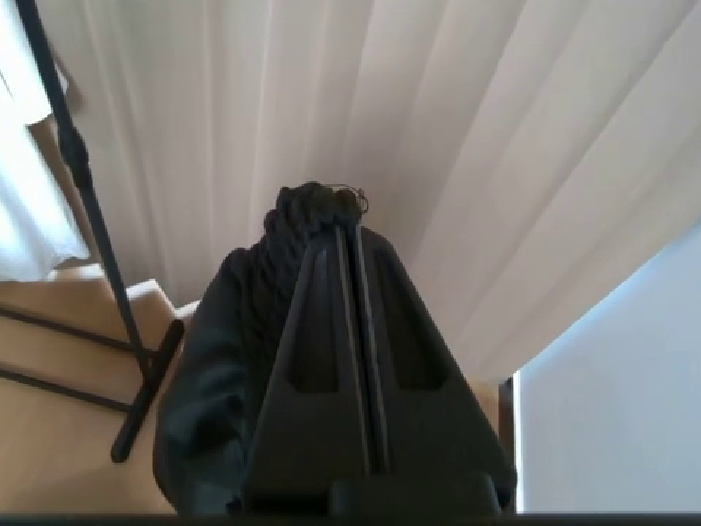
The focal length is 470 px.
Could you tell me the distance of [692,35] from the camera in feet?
2.173

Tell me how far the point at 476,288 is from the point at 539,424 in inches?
15.01

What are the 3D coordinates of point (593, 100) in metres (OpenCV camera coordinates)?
(0.362, -0.243, 0.741)

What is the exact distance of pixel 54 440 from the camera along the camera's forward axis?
3.644ft

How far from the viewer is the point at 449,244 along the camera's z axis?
1033 millimetres

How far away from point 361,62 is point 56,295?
45.10 inches

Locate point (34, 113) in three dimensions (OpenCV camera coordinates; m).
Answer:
(-0.532, -0.253, 0.764)

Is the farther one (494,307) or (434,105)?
(494,307)

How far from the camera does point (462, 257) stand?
1.061 metres

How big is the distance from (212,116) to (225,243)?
36.2 cm

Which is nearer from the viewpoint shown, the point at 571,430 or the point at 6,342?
the point at 571,430

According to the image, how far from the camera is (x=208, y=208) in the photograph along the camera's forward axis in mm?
1129

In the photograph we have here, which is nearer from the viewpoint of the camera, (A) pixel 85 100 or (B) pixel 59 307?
(A) pixel 85 100

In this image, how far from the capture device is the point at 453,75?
740 mm

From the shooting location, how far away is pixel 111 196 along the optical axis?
3.600 ft

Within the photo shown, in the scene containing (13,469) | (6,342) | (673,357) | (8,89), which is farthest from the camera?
(6,342)

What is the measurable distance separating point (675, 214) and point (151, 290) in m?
1.309

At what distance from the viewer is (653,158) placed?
801mm

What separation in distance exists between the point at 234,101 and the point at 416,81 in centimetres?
32.6

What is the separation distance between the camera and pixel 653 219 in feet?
2.911

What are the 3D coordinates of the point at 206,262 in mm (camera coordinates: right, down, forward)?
(-391, -2, 1280)

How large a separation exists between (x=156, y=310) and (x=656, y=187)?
125.0 centimetres

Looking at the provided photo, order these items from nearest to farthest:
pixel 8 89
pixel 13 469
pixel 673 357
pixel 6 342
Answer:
pixel 8 89 → pixel 673 357 → pixel 13 469 → pixel 6 342
